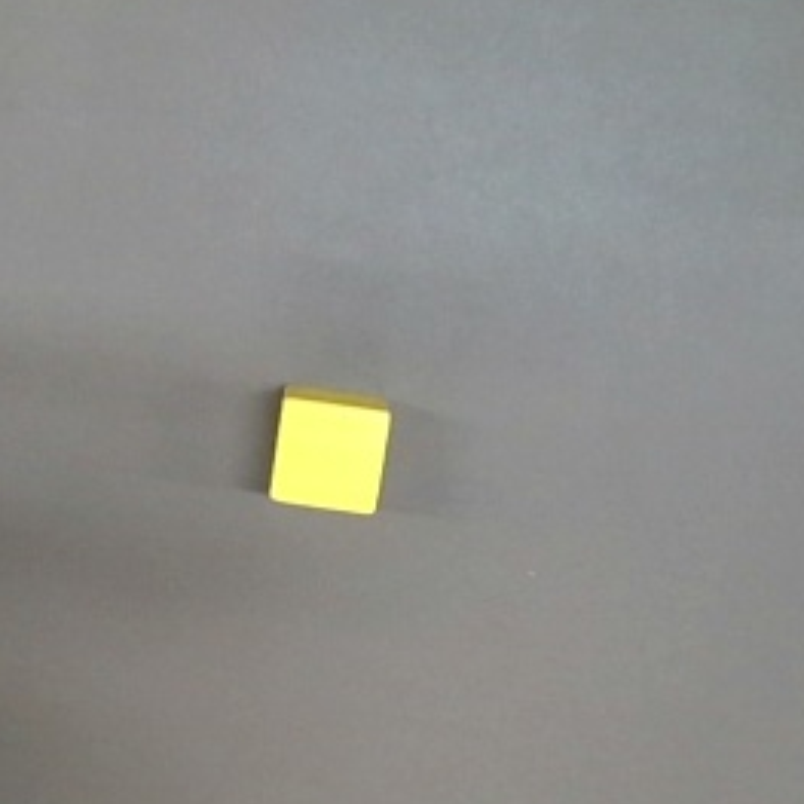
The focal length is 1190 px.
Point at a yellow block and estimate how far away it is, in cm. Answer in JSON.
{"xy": [331, 444], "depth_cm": 54.0}
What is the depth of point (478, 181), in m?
0.555
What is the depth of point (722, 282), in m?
0.562
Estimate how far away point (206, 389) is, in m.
0.581
